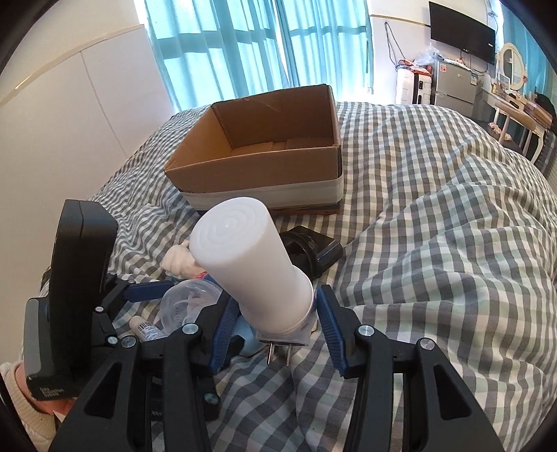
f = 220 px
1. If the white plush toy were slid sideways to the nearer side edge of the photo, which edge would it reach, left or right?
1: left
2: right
1
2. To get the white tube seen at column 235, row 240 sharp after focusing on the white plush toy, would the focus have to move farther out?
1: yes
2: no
2
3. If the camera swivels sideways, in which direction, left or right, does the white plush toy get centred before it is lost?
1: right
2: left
2
